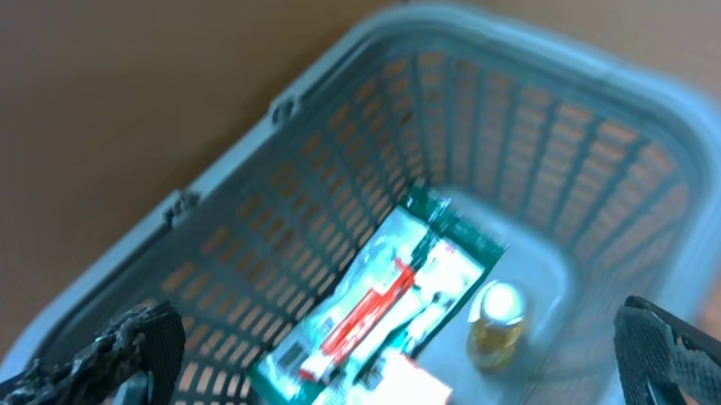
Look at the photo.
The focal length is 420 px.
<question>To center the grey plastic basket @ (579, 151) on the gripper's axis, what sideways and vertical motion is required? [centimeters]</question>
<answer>15.3 cm to the right, 6.4 cm down.</answer>
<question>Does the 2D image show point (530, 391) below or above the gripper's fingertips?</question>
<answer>Below.</answer>
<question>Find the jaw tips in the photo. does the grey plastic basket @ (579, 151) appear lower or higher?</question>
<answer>Higher.</answer>
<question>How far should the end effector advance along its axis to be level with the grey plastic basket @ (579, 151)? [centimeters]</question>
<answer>~25.4 cm.</answer>
